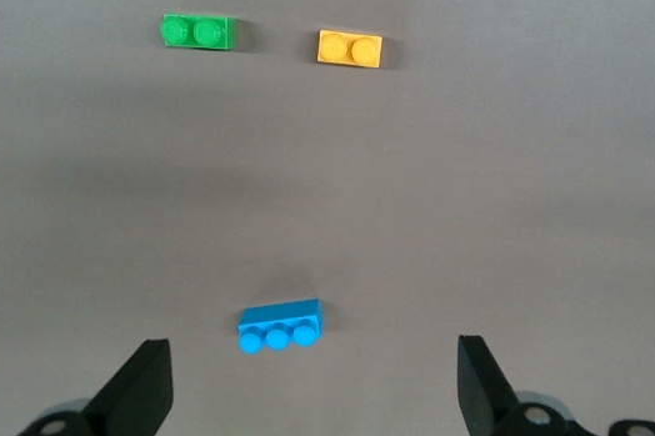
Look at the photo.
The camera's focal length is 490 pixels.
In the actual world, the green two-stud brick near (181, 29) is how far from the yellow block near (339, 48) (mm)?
154mm.
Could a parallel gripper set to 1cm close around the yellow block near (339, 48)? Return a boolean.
False
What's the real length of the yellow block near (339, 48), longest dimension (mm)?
60mm.
